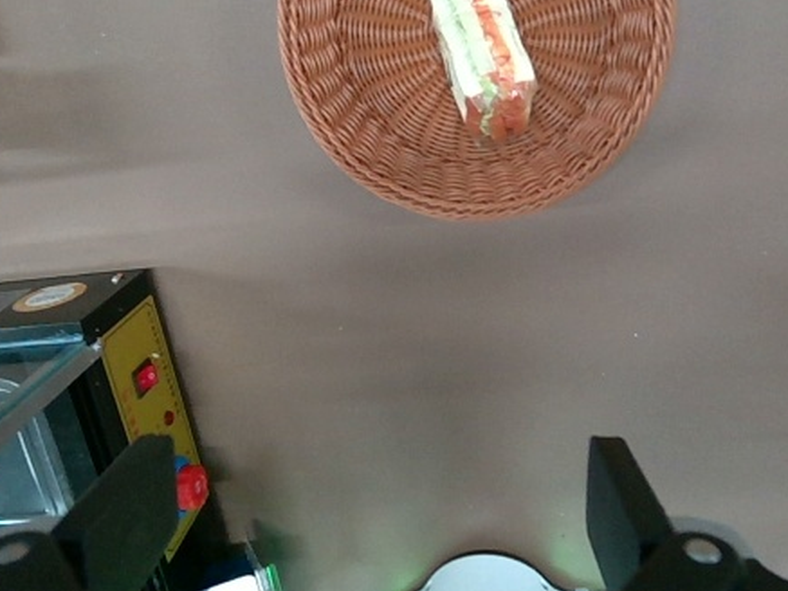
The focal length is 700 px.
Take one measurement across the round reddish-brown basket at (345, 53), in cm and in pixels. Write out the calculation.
Real size ≈ 29.3 cm
Edges: (278, 14), (675, 14)
Size in the image = 675 - 278 = 397 px
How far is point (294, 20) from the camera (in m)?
0.53
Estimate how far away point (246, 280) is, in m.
0.66
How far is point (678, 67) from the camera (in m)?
0.56
